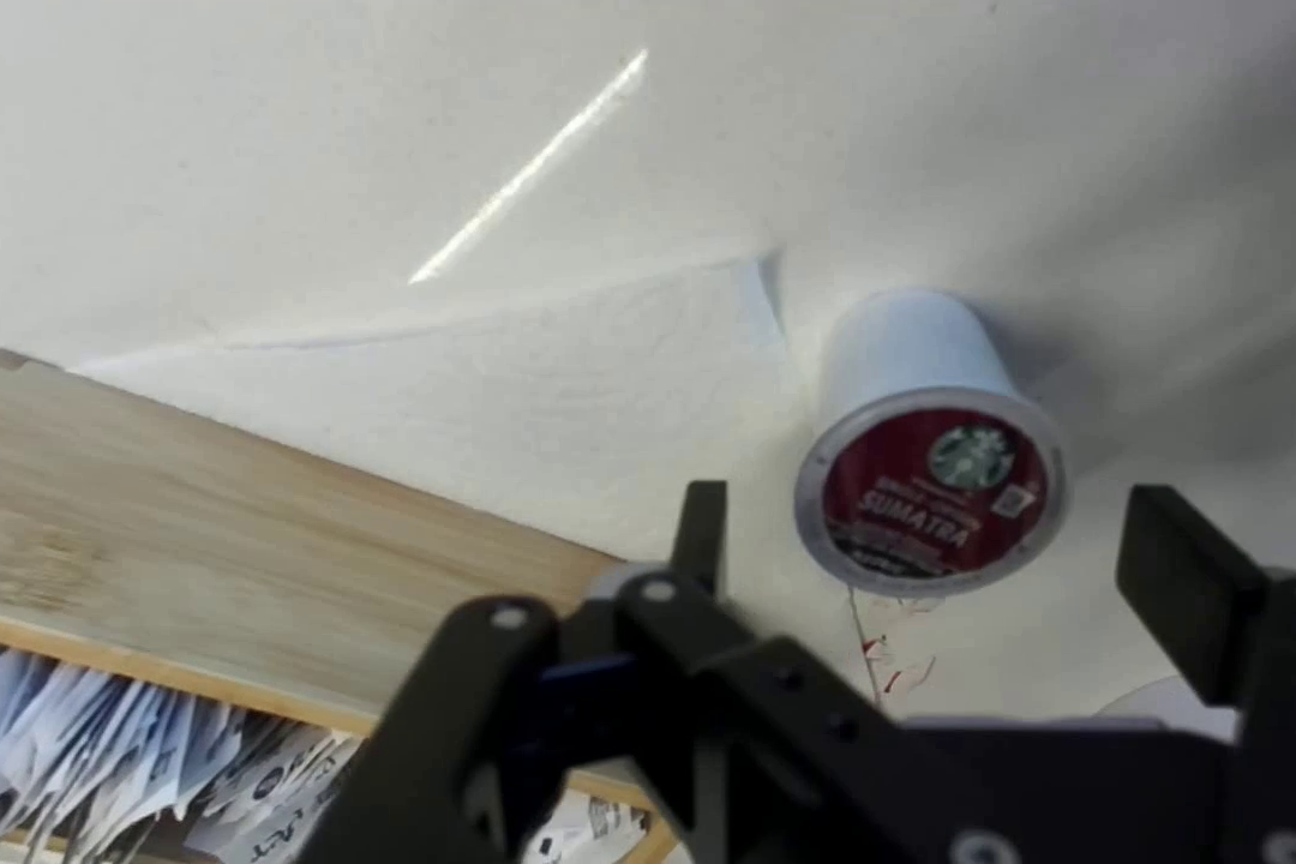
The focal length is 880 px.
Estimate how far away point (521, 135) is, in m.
0.16
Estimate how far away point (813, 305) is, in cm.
18.4
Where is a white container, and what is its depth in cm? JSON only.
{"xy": [931, 478], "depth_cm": 15.1}
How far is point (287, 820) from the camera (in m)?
0.19
